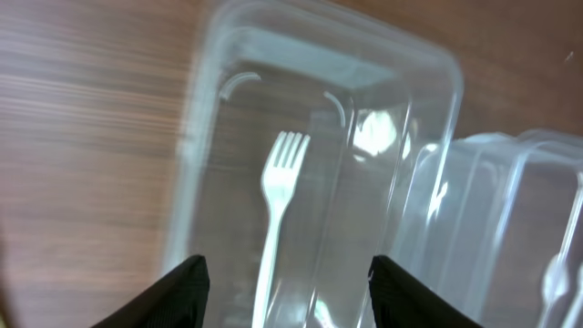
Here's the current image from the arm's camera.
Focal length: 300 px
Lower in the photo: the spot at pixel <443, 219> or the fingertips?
The fingertips

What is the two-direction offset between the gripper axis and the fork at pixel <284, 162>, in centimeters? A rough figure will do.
left by 1, down by 3

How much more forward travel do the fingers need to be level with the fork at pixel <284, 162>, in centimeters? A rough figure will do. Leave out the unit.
14

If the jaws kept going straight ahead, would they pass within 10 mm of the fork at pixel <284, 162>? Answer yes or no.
No

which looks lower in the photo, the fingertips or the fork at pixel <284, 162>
The fingertips

